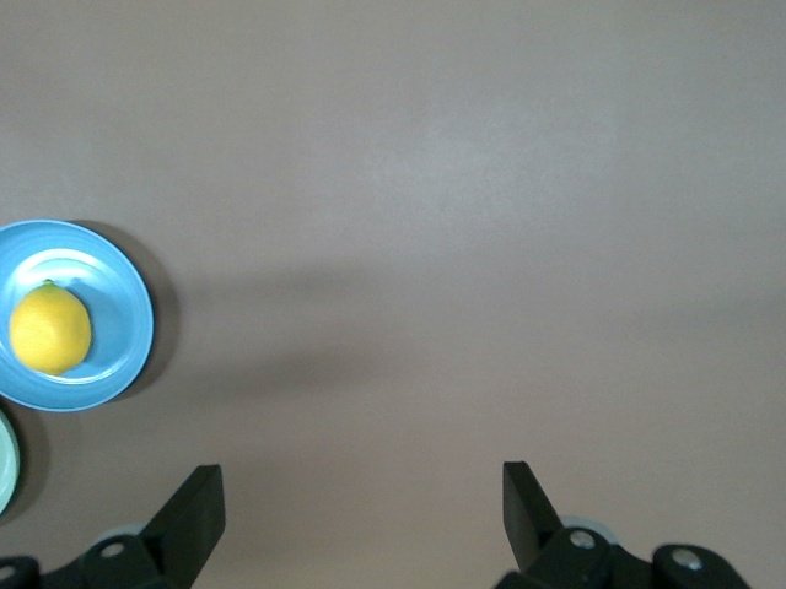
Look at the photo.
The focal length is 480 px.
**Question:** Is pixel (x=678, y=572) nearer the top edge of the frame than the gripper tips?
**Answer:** No.

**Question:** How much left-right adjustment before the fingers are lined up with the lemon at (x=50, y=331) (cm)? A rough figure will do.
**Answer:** Should be 31 centimetres to the left.

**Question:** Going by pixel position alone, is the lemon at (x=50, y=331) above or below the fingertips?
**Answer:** The lemon at (x=50, y=331) appears above the fingertips in the image.

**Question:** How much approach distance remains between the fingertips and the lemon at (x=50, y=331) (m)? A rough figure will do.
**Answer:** 0.28 metres.

